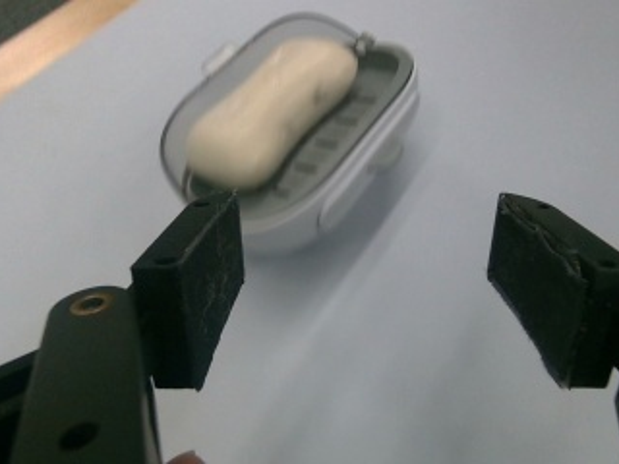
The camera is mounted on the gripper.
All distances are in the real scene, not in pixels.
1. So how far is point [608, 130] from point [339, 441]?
about 24.9 cm
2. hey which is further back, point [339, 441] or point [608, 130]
point [608, 130]
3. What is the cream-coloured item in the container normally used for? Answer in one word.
Washing
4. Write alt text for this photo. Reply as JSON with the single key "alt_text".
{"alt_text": "A pale bar in a grey and white dish on a light surface, with two black gripper fingers in the foreground."}
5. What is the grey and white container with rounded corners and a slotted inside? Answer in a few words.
A soap dish
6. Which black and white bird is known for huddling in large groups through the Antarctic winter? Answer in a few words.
The emperor penguin
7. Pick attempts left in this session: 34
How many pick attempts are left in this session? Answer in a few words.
34 attempts
